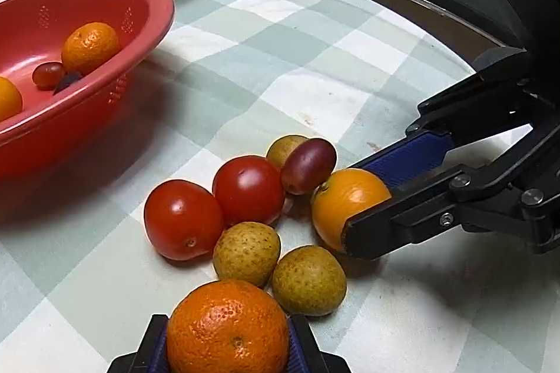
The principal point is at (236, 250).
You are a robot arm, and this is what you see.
Report the vector from the camera to the mandarin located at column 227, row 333 as three numbers in m, with axes x right, y down, z forward. (0.000, 0.028, 0.099)
